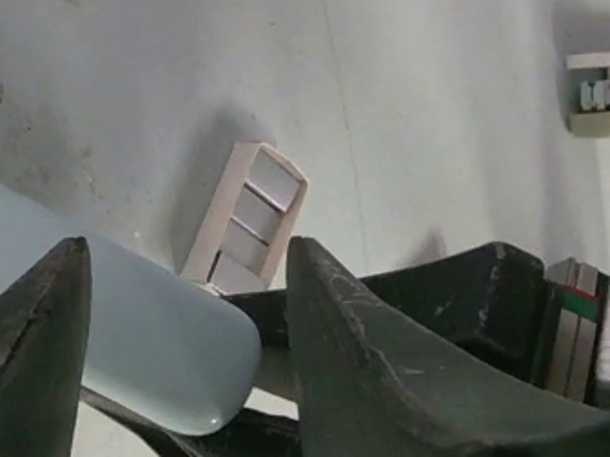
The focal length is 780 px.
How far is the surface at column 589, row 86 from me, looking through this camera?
48.2 cm

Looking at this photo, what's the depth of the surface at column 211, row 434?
18.1 cm

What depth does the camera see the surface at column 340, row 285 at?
11.7 cm

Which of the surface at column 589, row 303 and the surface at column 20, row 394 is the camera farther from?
The surface at column 589, row 303

